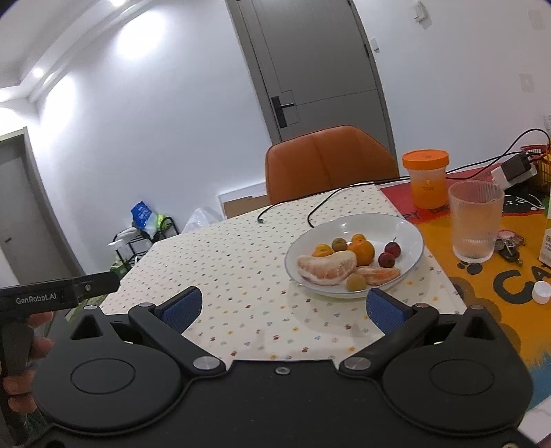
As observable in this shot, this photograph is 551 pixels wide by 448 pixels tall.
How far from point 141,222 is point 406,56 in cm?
213.6

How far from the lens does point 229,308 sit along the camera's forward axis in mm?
370

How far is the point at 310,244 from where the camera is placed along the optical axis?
16.84 inches

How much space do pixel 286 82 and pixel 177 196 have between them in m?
1.21

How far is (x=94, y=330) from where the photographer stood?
0.07 meters

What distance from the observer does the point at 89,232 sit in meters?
2.14

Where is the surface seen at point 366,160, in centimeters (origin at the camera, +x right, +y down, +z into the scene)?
(29.0, -23.4, 84.0)

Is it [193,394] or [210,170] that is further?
[210,170]

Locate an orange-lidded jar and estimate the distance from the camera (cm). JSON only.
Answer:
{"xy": [426, 177], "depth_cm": 44.0}

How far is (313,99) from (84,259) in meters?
2.83

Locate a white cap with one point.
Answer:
[541, 292]

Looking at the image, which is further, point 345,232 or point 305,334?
point 345,232

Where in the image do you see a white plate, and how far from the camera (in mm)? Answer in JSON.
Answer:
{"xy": [406, 234], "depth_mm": 360}

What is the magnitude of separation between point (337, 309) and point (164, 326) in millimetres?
271

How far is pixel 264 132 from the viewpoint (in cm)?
174.9

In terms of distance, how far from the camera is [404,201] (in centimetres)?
53.1

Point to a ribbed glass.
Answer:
[475,221]

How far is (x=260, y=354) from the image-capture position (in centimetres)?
27.7

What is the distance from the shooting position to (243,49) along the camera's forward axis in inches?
58.44

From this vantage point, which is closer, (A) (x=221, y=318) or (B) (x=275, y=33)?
(A) (x=221, y=318)

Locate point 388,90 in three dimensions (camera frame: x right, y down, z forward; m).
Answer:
(0.707, -0.924, 1.456)
